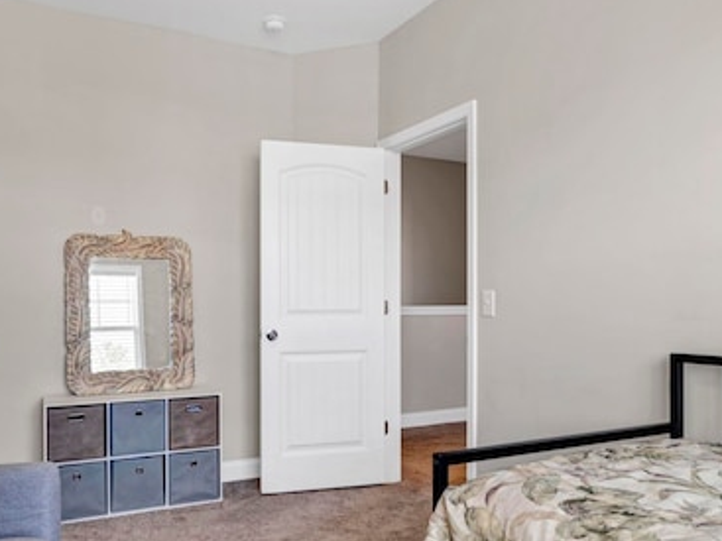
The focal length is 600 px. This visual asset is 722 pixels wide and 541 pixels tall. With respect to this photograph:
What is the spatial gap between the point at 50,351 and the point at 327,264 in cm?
157

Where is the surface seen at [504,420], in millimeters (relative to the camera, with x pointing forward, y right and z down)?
(2704, 634, 673)

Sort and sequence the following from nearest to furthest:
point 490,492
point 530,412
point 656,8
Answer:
point 490,492
point 656,8
point 530,412

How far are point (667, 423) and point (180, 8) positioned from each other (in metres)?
3.01

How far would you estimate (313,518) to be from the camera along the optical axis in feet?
9.58

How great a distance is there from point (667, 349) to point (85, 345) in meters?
2.70

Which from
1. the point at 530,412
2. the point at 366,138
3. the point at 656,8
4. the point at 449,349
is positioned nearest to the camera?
the point at 656,8

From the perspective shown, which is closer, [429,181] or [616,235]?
[616,235]

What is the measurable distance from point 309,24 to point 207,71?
0.67 meters

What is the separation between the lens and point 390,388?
3.59 meters

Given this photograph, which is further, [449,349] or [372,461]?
[449,349]

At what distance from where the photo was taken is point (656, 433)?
1940mm

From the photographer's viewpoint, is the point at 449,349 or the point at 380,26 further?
the point at 449,349

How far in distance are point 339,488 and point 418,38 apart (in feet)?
8.34

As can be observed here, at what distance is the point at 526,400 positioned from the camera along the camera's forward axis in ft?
8.54

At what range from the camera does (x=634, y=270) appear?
219 centimetres

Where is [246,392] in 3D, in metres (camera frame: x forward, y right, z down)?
(3.61, -0.70, 0.75)

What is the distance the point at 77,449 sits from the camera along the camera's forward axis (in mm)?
2856

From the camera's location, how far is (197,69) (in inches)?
142

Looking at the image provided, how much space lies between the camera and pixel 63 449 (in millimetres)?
2831

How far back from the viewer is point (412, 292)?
218 inches

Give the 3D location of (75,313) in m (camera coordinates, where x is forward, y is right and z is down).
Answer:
(3.11, -1.52, 0.23)

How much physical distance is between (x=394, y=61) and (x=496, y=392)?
6.54 feet
